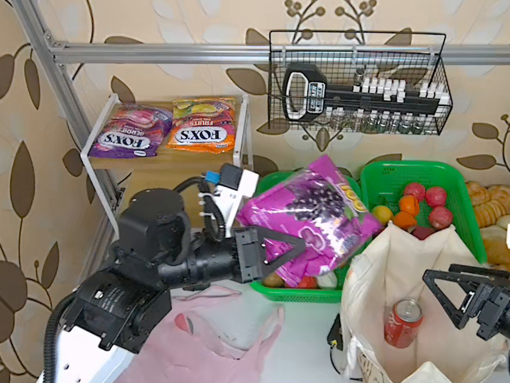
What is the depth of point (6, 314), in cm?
83.6
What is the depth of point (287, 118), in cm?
89.1
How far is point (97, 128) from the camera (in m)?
0.852
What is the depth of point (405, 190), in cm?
117.5
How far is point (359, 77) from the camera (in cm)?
81.2
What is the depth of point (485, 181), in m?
1.211
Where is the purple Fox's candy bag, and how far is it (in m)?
(126, 131), 0.844 m
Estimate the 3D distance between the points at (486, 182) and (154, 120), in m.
0.882
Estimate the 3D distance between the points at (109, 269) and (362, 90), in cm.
58.3
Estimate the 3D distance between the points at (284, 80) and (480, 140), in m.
0.582
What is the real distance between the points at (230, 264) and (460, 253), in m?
0.435
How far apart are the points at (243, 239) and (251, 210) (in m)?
0.062
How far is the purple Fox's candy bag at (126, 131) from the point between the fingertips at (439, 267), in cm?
62.9
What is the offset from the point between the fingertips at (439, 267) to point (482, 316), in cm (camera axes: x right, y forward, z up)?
4.1, -4.1, -5.7
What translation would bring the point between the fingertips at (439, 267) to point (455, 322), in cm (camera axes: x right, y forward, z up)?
-0.7, -7.7, -5.8
